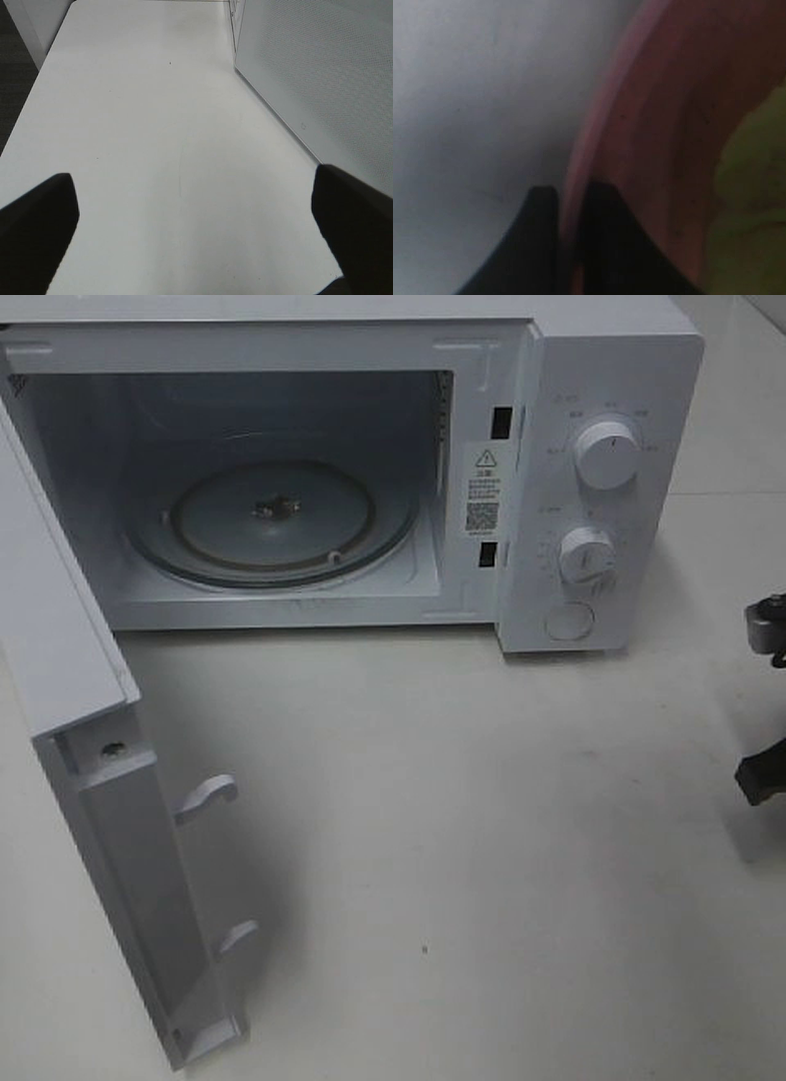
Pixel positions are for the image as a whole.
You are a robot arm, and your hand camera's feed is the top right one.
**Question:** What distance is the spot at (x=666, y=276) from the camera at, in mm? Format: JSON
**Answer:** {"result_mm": 83}

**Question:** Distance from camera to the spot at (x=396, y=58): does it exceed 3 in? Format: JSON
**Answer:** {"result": true}

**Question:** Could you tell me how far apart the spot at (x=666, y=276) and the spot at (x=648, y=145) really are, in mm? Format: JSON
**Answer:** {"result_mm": 45}

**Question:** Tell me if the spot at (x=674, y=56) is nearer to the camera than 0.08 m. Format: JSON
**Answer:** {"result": false}

